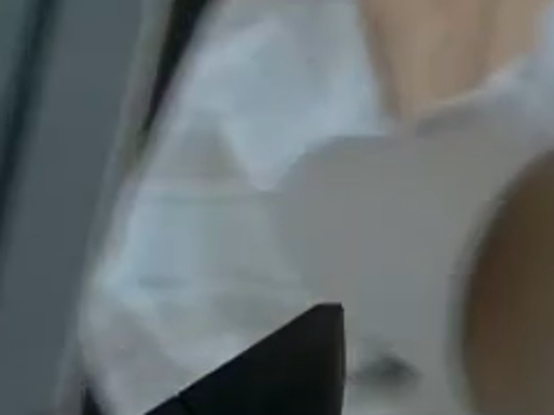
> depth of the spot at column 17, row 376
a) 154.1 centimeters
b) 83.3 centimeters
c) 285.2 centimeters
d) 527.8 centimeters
a
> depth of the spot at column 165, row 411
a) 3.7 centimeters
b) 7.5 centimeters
b
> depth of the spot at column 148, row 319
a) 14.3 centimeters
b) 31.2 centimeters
b
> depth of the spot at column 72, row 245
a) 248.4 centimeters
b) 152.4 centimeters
b
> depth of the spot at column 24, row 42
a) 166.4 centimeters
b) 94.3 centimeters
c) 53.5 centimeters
a
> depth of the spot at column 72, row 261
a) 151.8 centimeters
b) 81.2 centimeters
a
